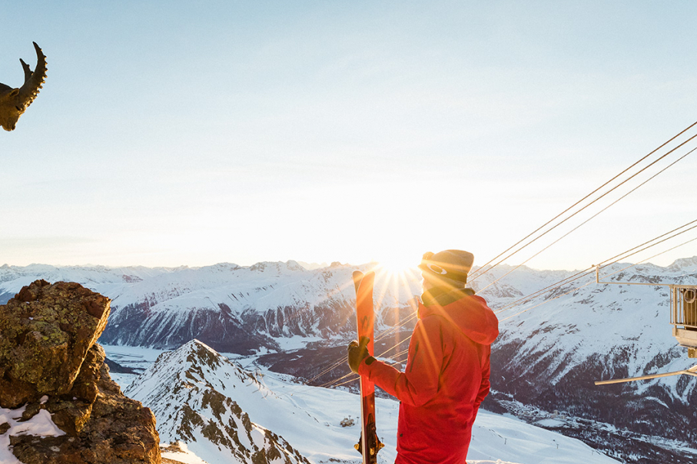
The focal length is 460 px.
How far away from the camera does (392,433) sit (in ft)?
246

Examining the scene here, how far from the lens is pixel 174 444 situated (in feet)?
49.1

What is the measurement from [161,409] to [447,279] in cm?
7284

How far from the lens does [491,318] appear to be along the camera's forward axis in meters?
3.82

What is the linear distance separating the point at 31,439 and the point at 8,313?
2.09 m

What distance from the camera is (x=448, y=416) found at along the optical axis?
3.79 m

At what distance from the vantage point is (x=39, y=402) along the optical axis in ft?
21.6

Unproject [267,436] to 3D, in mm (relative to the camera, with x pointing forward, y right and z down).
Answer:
(64519, -11826, 29317)

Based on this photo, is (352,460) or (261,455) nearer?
(261,455)

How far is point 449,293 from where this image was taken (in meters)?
3.82

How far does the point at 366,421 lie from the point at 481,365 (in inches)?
55.1

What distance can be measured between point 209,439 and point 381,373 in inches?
2389

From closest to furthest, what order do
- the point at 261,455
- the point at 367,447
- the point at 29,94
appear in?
the point at 367,447
the point at 29,94
the point at 261,455

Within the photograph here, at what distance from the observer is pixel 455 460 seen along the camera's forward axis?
3.96 m

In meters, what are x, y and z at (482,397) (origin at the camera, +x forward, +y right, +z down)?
(4.27, 1.20, 1.51)

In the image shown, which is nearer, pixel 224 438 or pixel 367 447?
pixel 367 447

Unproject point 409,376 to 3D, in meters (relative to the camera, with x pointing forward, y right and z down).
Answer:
(3.68, 0.47, 1.14)

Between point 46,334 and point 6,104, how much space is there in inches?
193

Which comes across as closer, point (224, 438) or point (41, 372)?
point (41, 372)

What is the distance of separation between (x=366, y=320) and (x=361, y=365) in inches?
24.4

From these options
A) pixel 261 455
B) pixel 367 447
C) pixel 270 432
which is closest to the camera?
pixel 367 447

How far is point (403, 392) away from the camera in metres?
3.60

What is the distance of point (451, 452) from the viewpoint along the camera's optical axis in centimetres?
388
